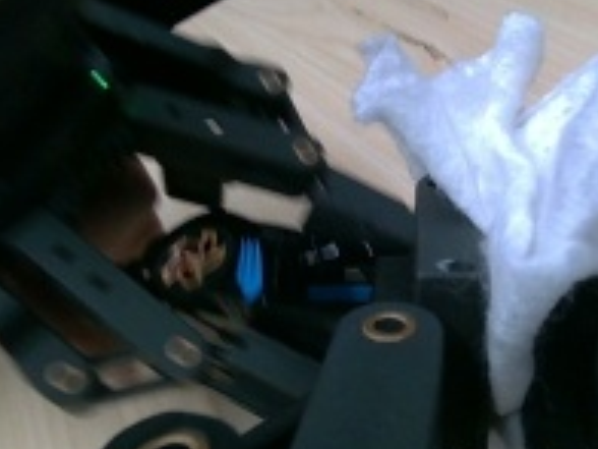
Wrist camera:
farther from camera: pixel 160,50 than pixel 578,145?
Yep
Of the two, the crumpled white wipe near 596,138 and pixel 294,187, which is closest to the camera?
The crumpled white wipe near 596,138
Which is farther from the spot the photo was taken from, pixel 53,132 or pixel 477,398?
Pixel 53,132
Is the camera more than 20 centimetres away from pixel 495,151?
Nope
